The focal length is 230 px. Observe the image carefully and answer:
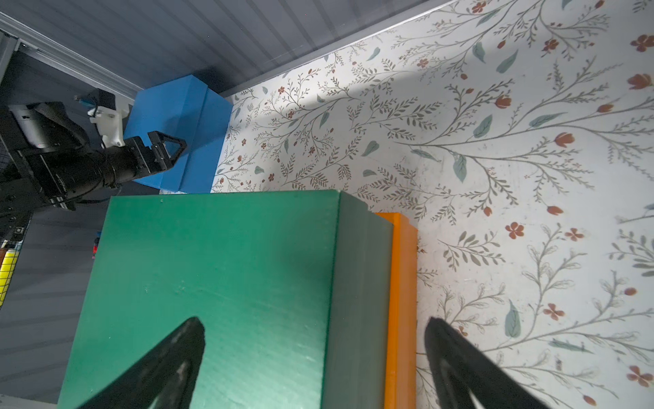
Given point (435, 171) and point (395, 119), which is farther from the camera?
point (395, 119)

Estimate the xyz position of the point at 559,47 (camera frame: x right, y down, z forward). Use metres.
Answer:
(0.286, -0.167, 0.269)

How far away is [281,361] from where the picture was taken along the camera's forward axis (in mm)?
115

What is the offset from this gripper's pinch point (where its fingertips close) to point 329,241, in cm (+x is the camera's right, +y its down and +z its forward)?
(0.6, -3.2, 1.9)

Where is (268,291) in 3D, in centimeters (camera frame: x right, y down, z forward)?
(-2.7, 4.7, 12.8)

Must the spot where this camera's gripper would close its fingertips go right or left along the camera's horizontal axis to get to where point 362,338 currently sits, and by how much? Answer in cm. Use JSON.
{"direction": "right", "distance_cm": 2.8}

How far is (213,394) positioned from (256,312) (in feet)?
0.176

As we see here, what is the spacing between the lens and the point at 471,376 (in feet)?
0.246

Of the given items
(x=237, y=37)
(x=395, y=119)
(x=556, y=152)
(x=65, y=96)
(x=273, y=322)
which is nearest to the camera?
(x=273, y=322)

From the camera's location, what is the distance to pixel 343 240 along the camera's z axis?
119mm

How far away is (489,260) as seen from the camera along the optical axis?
0.266m

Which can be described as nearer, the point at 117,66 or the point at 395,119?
the point at 395,119

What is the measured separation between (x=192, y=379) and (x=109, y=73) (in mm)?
904

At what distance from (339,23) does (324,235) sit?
1.576ft

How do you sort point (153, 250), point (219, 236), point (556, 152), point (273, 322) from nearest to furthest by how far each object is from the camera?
point (273, 322) < point (219, 236) < point (153, 250) < point (556, 152)

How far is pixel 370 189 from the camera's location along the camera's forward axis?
362 millimetres

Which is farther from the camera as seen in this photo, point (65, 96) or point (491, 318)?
point (65, 96)

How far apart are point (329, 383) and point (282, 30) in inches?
22.15

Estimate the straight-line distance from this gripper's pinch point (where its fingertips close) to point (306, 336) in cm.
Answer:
1.9

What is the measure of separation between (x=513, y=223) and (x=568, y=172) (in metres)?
0.071

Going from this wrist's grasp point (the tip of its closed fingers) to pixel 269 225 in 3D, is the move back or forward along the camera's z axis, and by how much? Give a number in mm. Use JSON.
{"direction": "forward", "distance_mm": 43}

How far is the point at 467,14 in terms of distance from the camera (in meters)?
0.334

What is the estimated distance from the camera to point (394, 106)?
368 mm

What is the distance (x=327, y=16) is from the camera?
17.43 inches

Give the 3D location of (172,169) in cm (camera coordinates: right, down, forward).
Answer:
(-32.2, -6.4, 51.4)

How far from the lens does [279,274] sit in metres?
0.127
